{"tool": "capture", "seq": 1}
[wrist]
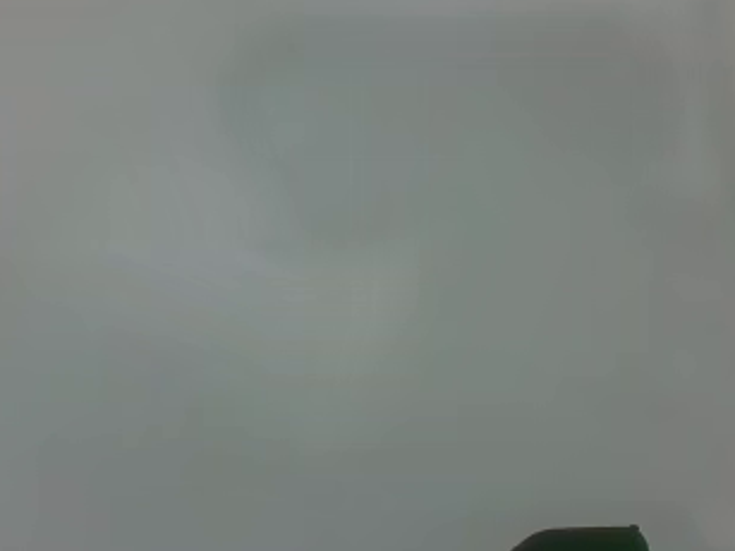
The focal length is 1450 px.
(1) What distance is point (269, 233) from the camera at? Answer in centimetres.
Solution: 33.1 cm
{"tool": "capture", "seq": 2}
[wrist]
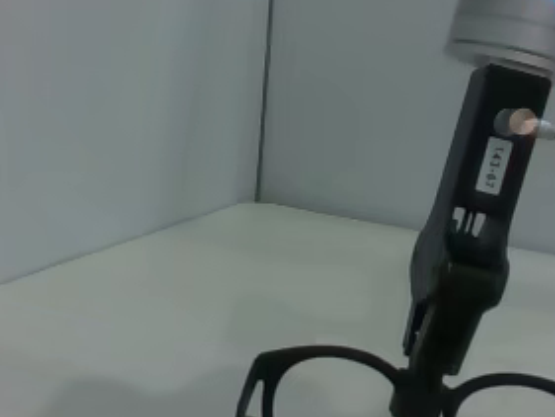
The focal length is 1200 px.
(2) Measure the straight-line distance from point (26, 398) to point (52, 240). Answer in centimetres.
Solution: 20.4 cm
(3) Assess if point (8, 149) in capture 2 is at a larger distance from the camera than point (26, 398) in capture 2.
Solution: yes
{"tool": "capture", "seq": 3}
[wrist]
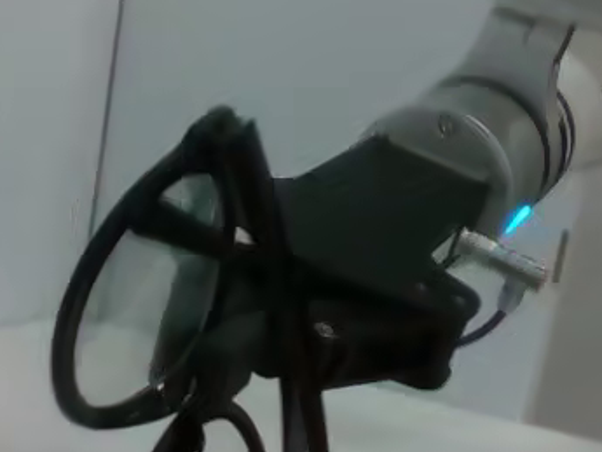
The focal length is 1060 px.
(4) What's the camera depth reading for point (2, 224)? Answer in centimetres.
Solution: 77.4 cm
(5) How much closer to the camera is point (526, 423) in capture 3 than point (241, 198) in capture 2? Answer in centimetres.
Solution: 15.1 cm
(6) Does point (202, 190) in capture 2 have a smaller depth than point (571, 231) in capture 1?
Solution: no
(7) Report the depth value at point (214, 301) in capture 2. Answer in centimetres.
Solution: 72.5 cm
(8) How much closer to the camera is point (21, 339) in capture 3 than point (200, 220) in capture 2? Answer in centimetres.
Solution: 12.8 cm
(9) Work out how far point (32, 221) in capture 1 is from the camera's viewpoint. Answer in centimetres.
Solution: 33.8 cm
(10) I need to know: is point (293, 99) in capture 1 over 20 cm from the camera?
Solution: yes
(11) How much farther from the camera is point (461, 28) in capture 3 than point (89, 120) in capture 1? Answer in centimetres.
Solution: 47.1 cm
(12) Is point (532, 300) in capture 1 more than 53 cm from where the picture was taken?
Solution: no
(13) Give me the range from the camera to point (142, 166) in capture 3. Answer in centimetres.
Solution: 89.3 cm
